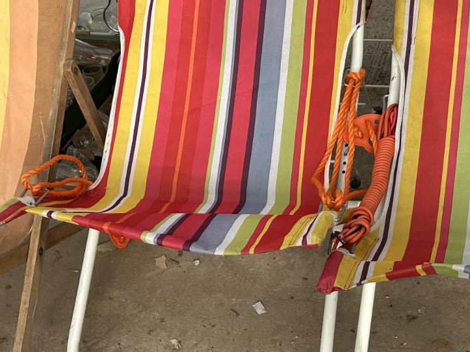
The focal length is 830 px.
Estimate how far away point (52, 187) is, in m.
2.250
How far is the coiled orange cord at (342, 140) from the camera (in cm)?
216.4
